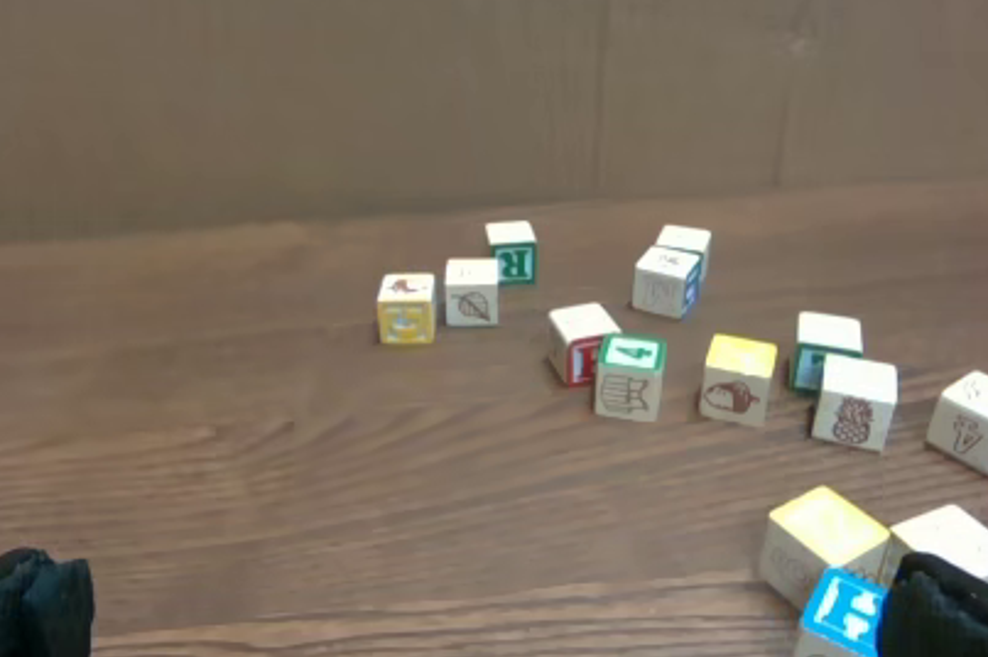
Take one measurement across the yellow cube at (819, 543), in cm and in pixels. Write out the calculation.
Actual size ≈ 4.5 cm
Edge pixels: (758, 567), (877, 521)
Size in pixels = √((877 − 758)² + (567 − 521)²) = 128 px
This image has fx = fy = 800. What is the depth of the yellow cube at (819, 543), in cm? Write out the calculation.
Depth = focal length × actual size ÷ size in pixels = 800 × 4.5 ÷ 128 = 28.1 cm
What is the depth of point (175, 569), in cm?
31.6
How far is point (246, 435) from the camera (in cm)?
38.9
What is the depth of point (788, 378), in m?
0.414
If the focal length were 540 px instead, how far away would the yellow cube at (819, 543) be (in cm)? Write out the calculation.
Depth = focal length × actual size ÷ size in pixels = 540 × 4.5 ÷ 128 = 19.0 cm
